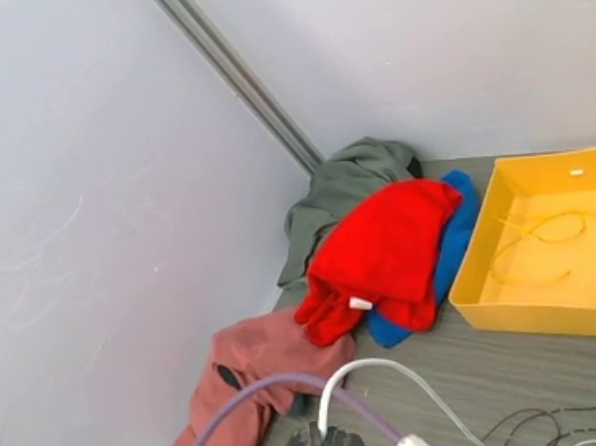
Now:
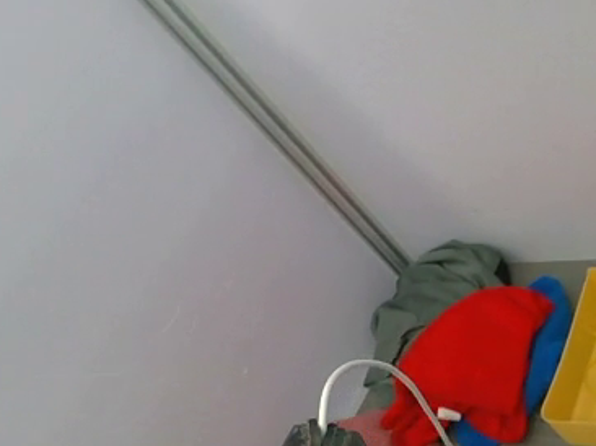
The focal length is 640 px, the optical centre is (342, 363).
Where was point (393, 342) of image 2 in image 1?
[306, 240]
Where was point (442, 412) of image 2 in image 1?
[353, 302]
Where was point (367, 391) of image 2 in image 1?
[281, 290]
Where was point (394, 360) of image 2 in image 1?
[308, 257]
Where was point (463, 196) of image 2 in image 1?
[375, 87]
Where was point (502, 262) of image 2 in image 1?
[414, 159]
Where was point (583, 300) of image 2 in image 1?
[491, 190]
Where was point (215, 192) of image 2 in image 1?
[115, 75]
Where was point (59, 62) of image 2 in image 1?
out of view
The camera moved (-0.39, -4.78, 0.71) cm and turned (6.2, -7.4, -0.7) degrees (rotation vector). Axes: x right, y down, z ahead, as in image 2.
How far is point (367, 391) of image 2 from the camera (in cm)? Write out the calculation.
In image 1: (281, 290)
Lens distortion: small
Without the rotation = (281, 290) rotated by (-6.2, 7.4, 0.7) degrees = (365, 360)
Parallax in y = 360 − 391 = -31 px
Pixels from centre = 360 − 363 = -3 px
Depth = (focal length × move down − pixels from centre × move ahead) ÷ parallax = (640 × (-4.78) − (-3) × 0.71) ÷ (-31) = (-3059.2 − (-2.13)) ÷ (-31) = -3057.07 ÷ (-31) = 98.6 cm
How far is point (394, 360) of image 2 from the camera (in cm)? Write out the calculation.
In image 1: (308, 257)
Lens distortion: small
Without the rotation = (308, 257) rotated by (-6.2, 7.4, 0.7) degrees = (392, 327)
Parallax in y = 327 − 360 = -33 px
Pixels from centre = 327 − 363 = -36 px
Depth = (focal length × move down − pixels from centre × move ahead) ÷ parallax = (640 × (-4.78) − (-36) × 0.71) ÷ (-33) = (-3059.2 − (-25.56)) ÷ (-33) = -3033.64 ÷ (-33) = 91.9 cm
